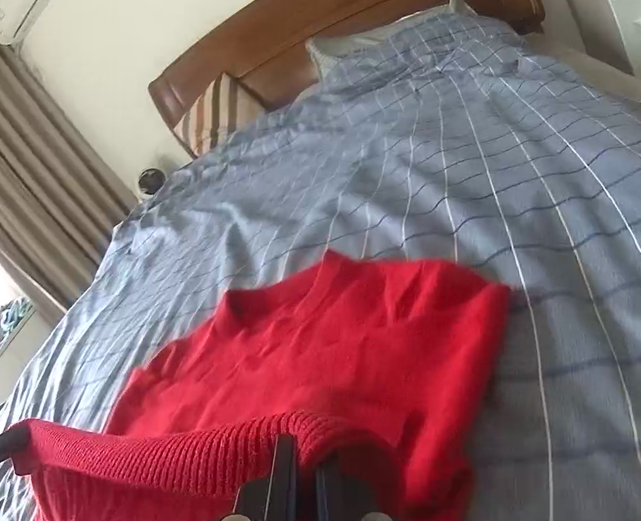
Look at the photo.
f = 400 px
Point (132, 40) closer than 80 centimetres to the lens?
Nope.
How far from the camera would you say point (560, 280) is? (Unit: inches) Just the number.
8.7
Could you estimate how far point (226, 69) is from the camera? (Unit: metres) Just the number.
1.672
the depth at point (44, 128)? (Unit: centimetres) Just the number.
197.2
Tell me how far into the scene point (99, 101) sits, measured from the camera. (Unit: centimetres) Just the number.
199.7
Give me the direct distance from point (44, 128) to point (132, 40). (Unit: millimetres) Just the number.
837
